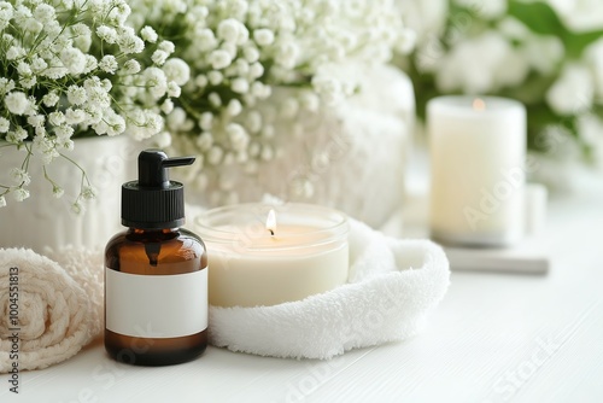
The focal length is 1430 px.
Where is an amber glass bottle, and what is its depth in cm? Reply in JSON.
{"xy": [156, 273], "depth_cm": 86.8}
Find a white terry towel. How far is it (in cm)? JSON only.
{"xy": [345, 308], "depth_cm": 89.7}
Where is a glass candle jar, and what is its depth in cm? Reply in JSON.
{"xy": [273, 252], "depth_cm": 92.0}
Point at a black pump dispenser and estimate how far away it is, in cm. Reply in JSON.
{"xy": [154, 193], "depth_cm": 86.6}
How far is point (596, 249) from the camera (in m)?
1.209
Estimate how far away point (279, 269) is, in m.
0.917
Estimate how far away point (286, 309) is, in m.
0.893
